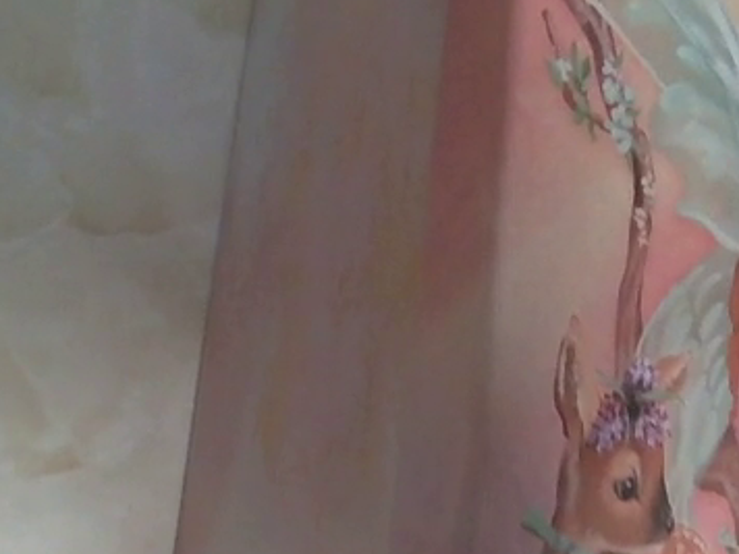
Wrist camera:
How far off is the tin seen at [611, 266] from whoever took this picture? (Unit: centimeters) Answer: The tin seen at [611, 266] lies at roughly 11.2 cm from the camera.
From the camera, how far is point [615, 30]? (Unit: centimeters) Answer: The camera sees point [615, 30] at a depth of 11.5 cm.
Depth to point [555, 301], please. (Unit: centimeters) Answer: From the lens, point [555, 301] is about 10.5 cm away.
Tell me the distance between the camera and point [698, 287]. (Unit: centimeters) Answer: The camera sees point [698, 287] at a depth of 12.4 cm.
how far away is point [671, 303] from the tin seen at [611, 266]
(Unit: centimeters) Answer: The straight-line distance between the tin seen at [611, 266] and point [671, 303] is 1.5 cm.
Is point [509, 94] nearer to the camera than point [152, 117], or the other way round? Answer: When point [152, 117] and point [509, 94] are compared by distance to the camera, the closer is point [509, 94].
